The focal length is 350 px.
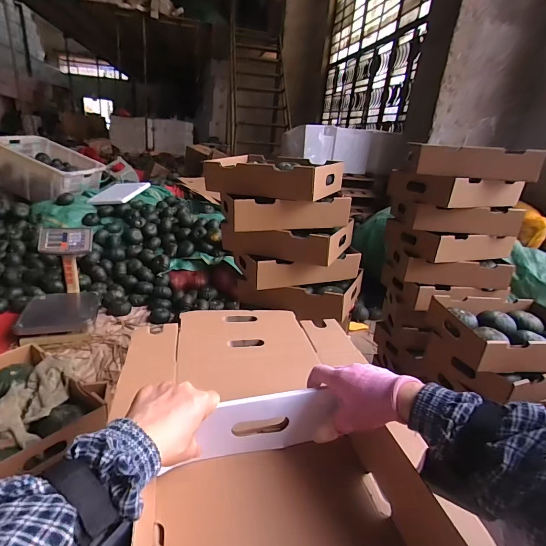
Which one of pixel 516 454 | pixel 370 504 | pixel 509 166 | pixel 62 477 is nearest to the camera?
pixel 62 477

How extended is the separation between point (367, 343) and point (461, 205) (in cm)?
85.1

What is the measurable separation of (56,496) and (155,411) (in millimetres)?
111

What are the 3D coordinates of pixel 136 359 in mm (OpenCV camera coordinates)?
(-233, 148, 591)

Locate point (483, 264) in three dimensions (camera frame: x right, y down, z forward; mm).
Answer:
(689, -29, 1130)

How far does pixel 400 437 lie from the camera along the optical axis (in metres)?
0.37

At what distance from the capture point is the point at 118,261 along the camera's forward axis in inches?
76.12

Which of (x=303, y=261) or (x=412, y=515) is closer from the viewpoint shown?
(x=412, y=515)

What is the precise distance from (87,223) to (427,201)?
1.98m

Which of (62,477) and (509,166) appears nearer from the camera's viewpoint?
(62,477)

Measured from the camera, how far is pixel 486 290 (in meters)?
1.17

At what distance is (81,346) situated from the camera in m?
1.46

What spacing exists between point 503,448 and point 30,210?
2.65m

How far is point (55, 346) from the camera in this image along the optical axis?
56.54 inches

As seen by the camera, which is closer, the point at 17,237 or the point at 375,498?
the point at 375,498

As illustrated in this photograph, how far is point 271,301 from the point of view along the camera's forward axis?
0.99 m

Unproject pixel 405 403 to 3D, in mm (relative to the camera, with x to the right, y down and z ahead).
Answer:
(134, 132, 351)

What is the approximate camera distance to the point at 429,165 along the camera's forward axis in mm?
1012

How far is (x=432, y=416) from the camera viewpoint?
0.33m

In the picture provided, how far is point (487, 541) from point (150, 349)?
532 millimetres

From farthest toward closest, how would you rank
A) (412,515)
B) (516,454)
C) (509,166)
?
(509,166) → (412,515) → (516,454)

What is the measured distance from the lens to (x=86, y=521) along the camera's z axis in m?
0.24

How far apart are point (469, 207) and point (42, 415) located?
4.055ft
